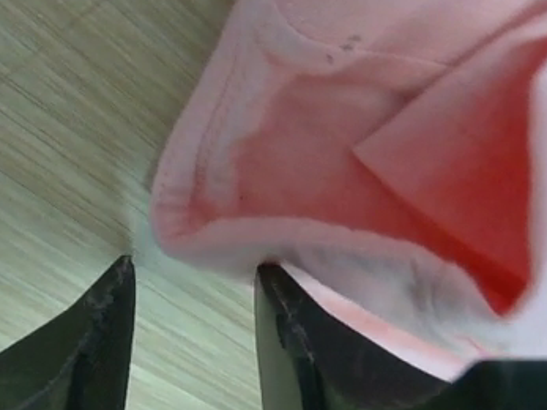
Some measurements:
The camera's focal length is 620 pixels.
[INFO] required lateral move for the cloth @ x=448, y=117: right
[INFO] TCP to the cloth @ x=448, y=117 along tool axis: 17 millimeters
